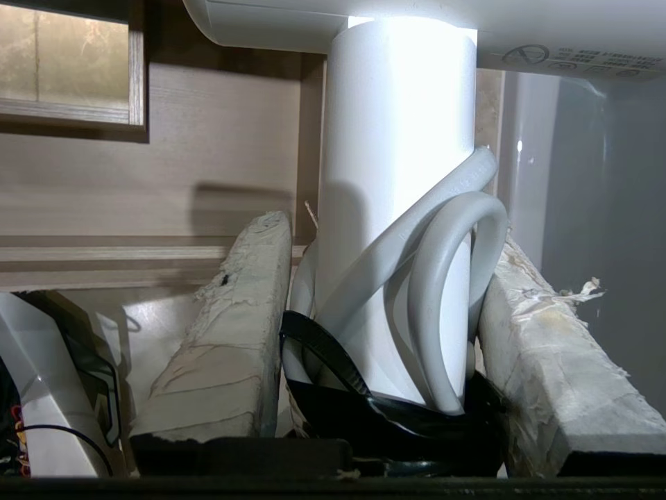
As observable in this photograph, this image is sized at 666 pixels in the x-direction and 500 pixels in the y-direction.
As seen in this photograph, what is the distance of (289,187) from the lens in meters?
0.751

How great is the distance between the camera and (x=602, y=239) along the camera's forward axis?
96.1 cm

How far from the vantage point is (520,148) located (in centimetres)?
51.8

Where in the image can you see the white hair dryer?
[394, 139]

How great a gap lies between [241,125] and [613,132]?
0.771m

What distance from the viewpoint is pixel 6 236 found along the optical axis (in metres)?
0.601

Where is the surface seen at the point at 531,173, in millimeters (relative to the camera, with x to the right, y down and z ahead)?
(233, -90, 521)

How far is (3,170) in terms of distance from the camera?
59.3cm

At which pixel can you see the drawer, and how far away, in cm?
[68,195], 62.6 cm

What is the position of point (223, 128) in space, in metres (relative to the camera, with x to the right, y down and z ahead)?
(-0.170, -0.189, 0.695)

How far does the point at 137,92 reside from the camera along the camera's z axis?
22.43 inches

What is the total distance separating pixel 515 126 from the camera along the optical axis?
51.7 centimetres

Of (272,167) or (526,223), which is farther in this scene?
(272,167)

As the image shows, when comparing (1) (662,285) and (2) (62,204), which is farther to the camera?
(1) (662,285)

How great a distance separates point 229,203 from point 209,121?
0.419 feet

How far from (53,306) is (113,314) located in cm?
18.9

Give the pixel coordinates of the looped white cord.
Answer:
(426, 292)

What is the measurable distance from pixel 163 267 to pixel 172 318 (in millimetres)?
447

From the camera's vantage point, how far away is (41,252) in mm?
539
